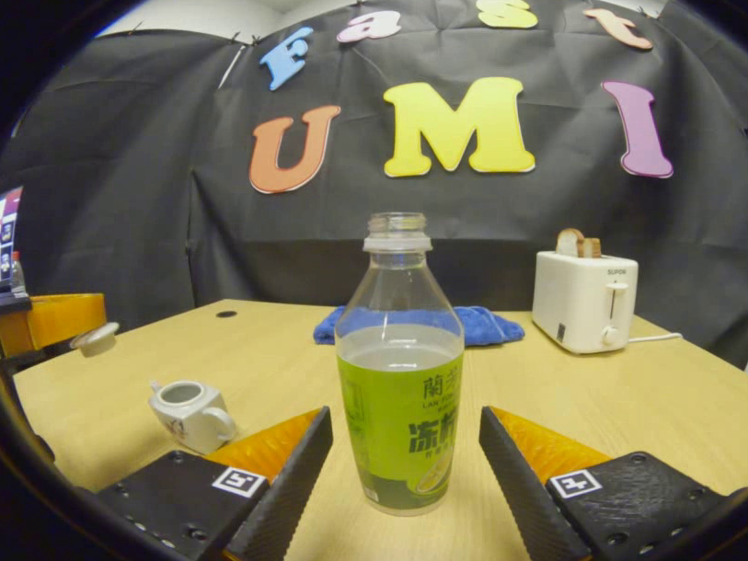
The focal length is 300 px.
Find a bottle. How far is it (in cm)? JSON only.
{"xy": [397, 327], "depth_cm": 12.5}
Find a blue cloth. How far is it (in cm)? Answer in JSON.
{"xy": [492, 329], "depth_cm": 49.5}
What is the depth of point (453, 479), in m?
0.184
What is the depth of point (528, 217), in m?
0.603
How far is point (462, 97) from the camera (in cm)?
61.3
